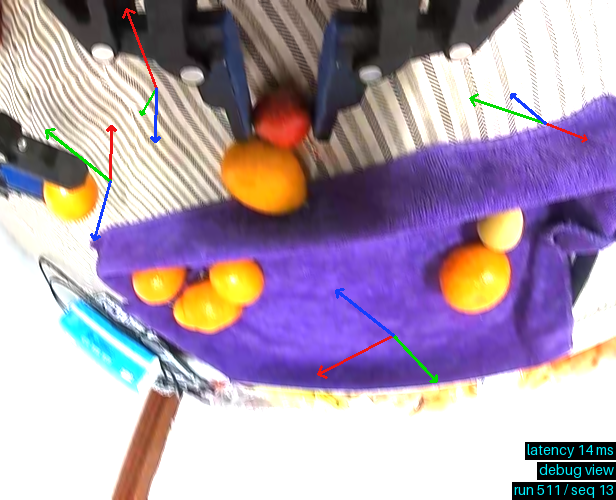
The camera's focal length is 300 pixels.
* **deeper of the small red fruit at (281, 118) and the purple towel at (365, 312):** purple towel
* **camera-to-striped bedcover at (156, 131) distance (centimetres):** 14
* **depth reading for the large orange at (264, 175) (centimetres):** 12
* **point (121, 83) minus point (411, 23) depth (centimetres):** 6
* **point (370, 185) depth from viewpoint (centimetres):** 12
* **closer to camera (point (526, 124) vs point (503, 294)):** point (526, 124)
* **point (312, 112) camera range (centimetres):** 11
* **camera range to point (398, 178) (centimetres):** 12
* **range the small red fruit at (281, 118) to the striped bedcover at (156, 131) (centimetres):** 8
